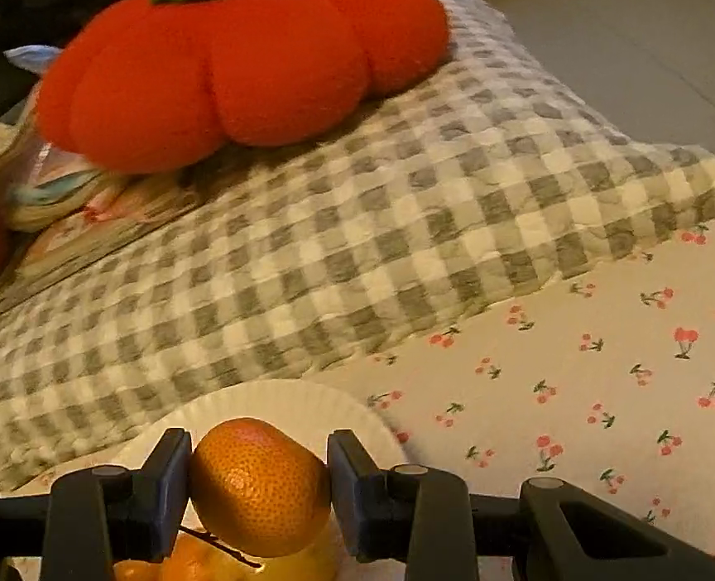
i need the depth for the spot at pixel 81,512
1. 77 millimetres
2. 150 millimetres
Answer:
1
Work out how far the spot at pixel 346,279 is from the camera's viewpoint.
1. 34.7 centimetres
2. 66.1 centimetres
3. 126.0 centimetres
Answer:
1
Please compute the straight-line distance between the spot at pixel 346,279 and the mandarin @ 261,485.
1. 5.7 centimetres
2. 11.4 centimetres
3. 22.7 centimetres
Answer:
3
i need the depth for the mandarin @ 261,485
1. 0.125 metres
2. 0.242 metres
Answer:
1
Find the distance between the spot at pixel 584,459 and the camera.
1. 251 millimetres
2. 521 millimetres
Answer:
1
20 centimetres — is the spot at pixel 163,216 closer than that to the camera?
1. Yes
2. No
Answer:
2
